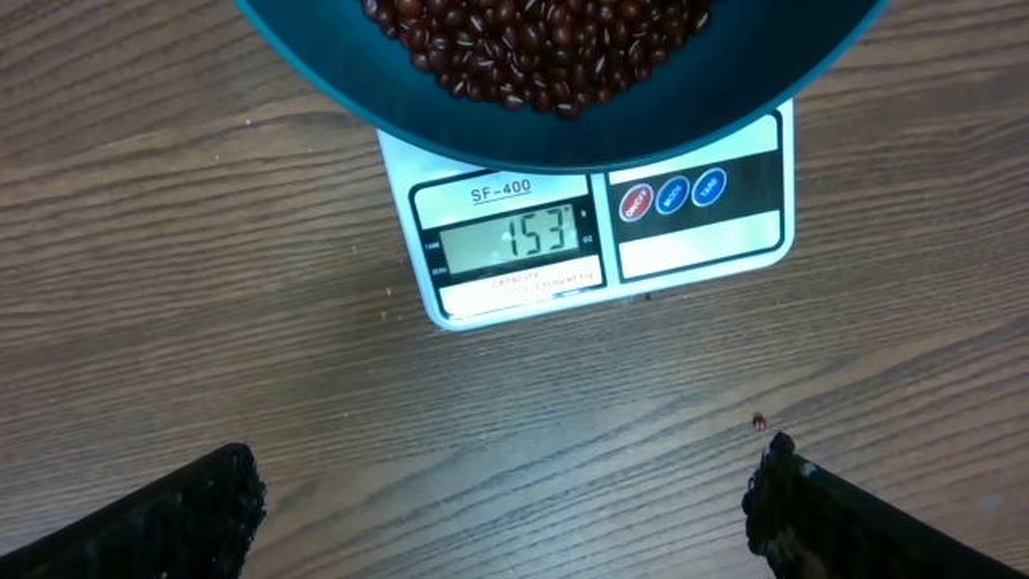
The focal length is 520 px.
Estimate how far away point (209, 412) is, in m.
0.236
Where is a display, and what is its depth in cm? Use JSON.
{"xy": [534, 234], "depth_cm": 20.5}
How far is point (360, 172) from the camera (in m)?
0.215
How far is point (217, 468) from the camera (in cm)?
8.4
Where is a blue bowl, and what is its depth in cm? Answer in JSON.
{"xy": [774, 41], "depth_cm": 13.6}
